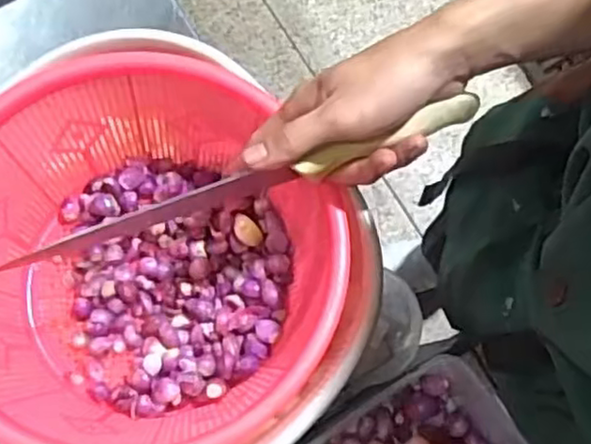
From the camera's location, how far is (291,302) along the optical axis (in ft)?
1.650

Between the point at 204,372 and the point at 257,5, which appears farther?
the point at 257,5

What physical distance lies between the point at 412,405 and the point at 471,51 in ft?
0.854

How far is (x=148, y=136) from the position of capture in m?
0.560

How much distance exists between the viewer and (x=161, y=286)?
52.4 cm

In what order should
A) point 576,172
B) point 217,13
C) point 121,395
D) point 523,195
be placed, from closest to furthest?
1. point 576,172
2. point 523,195
3. point 121,395
4. point 217,13

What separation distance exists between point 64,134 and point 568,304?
1.153 feet

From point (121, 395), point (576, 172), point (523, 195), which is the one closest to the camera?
point (576, 172)

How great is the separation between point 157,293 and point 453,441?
0.818ft

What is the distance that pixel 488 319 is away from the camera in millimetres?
445

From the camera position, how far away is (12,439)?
374 millimetres

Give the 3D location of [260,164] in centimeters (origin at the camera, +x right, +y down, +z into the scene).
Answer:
(-2.0, -3.2, 38.6)

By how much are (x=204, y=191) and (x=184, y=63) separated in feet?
0.343

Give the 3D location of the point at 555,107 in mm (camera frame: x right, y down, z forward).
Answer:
(178, -78, 459)

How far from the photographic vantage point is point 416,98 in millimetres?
376

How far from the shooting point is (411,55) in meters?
0.368

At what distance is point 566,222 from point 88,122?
1.077 feet

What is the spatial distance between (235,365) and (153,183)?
0.531 feet

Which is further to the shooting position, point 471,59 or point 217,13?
point 217,13

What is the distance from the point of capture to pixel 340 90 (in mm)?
375

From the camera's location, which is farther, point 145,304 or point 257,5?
point 257,5

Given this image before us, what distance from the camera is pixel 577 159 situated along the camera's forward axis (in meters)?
0.354

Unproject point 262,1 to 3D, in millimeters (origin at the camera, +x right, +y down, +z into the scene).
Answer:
(-74, -498, 1536)
